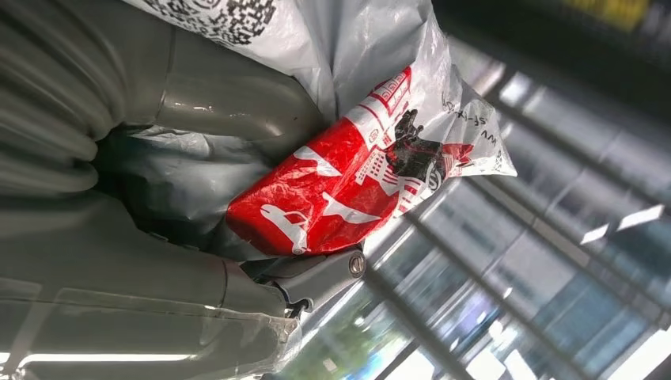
### How far from the camera would you say the spot at (564, 86) is?
About 0.303 m.

### how far the spot at (483, 29) from the spot at (564, 86)
About 0.095 m.

### What's the depth to the spot at (533, 46)?
About 0.311 m.

### What depth does the camera see the spot at (483, 29) at?
About 0.336 m.

